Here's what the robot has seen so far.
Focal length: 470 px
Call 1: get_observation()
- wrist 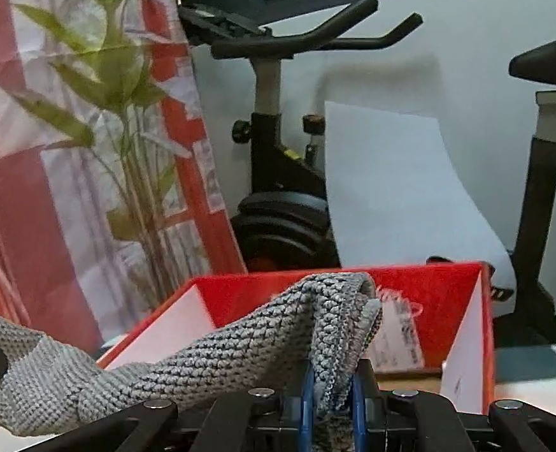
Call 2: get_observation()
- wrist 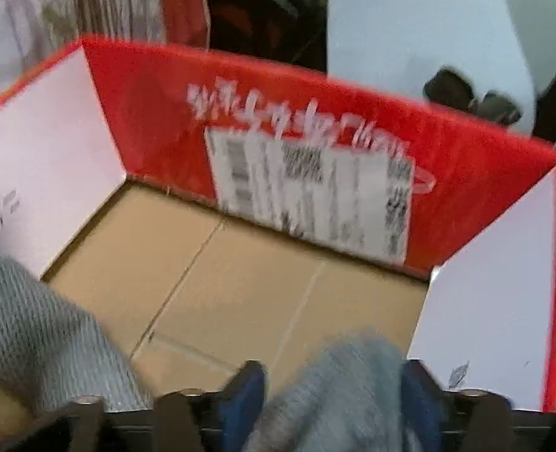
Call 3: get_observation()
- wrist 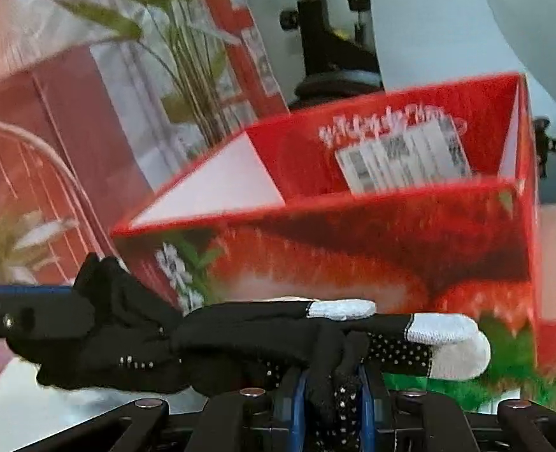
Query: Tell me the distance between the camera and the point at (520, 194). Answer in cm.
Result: 20.0 centimetres.
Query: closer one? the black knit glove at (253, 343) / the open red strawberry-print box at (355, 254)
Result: The black knit glove is closer.
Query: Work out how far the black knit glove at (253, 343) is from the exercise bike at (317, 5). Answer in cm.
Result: Somewhere around 95.6 centimetres.
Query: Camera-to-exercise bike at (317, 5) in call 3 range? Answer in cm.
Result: It's about 95.9 centimetres away.
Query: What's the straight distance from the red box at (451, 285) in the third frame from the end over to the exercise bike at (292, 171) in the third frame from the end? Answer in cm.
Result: Estimated: 65.6 centimetres.
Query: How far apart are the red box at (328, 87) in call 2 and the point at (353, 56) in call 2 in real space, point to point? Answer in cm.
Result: Roughly 47.7 centimetres in a straight line.
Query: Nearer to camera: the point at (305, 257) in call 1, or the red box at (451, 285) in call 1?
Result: The red box at (451, 285) in call 1 is closest.
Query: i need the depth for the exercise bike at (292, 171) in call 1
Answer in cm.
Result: Estimated at 102.6 centimetres.
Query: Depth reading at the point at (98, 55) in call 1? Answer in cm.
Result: Its depth is about 71.5 centimetres.
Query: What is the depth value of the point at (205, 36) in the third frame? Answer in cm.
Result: Close to 83.0 centimetres.
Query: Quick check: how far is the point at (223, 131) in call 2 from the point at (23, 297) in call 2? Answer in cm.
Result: It comes to 15.1 centimetres.
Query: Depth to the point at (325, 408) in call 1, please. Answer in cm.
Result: Depth: 11.9 centimetres.
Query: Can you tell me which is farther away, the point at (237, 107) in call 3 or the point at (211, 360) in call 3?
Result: The point at (237, 107) in call 3 is the more distant one.
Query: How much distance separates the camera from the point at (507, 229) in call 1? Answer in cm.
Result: 109.1 centimetres.
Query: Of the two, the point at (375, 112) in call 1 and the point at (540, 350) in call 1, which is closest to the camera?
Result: The point at (540, 350) in call 1 is in front.
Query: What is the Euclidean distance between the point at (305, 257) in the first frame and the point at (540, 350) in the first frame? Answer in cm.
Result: About 65.0 centimetres apart.
